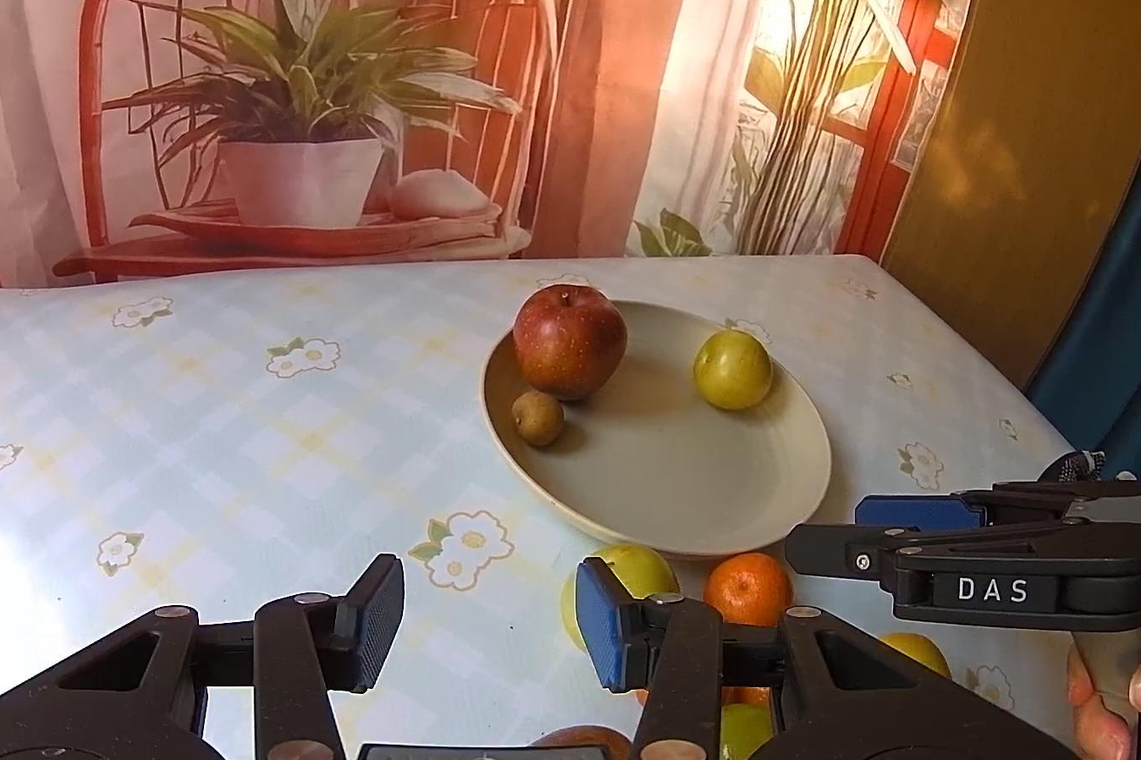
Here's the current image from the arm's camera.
If you extend the line from the small brown fruit at 537,417 through the yellow-green fruit at 732,369 beyond the yellow-green fruit at 732,369, does it keep heading left or right horizontally?
right
Does a tool sliding straight from the yellow-green fruit at 732,369 to the small brown fruit at 537,417 move toward the image's right edge?
no
